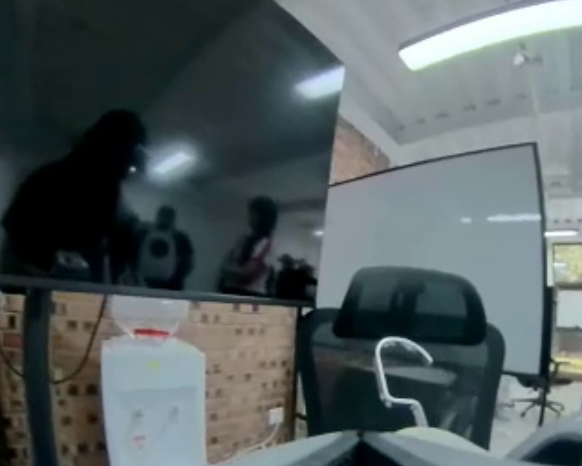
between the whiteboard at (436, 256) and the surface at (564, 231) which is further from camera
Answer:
The surface at (564, 231)
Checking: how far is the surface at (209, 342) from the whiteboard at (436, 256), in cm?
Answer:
102.2 cm
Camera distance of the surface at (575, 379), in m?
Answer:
1.968 m
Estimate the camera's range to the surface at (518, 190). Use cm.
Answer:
77.2 cm
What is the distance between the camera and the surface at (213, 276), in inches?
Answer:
17.8 in
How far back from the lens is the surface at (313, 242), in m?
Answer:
0.614 m
